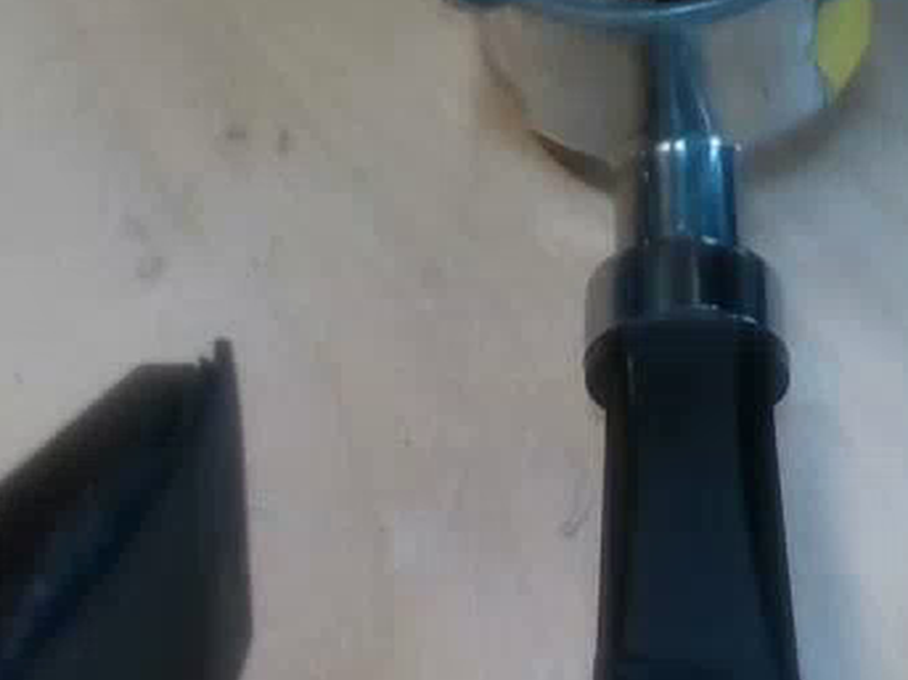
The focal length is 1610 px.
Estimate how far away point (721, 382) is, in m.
0.195
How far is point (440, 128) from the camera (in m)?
0.244
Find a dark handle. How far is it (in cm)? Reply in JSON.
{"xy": [697, 665], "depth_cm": 17.4}
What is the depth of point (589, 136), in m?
0.226
